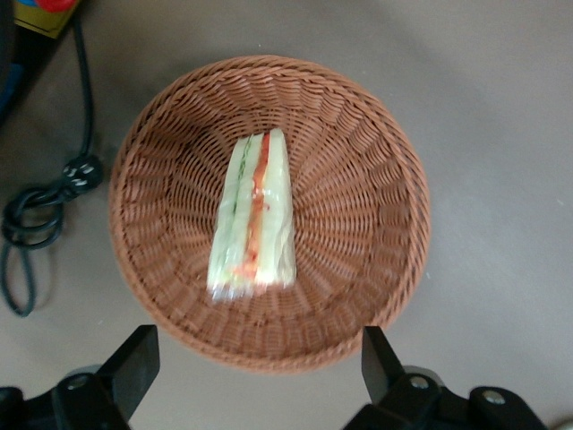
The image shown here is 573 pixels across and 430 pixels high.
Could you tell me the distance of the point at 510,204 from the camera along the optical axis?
338 millimetres

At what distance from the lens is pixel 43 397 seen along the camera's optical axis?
0.105 meters

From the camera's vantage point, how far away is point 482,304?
0.362 m

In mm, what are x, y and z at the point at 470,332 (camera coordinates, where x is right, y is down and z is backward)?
(195, 121, -370)

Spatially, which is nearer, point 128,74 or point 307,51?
point 307,51

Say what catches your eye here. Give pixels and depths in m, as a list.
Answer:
- sandwich (252,219): 0.264 m
- basket (358,179): 0.335 m

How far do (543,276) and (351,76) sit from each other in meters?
0.278

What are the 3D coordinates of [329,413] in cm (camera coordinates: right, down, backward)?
(4.9, 23.0, -41.0)

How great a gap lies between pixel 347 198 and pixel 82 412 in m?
0.282

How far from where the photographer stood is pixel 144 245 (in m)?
0.349

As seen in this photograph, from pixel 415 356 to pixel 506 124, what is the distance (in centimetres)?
25.6

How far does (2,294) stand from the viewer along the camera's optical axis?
1.378 ft

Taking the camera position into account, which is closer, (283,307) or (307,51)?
(307,51)

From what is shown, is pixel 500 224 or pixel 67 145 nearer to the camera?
pixel 500 224

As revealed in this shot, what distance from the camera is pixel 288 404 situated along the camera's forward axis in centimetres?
41.4

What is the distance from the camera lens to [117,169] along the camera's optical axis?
1.039 ft

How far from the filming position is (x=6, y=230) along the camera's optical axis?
0.379 meters

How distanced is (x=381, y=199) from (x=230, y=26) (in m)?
0.220
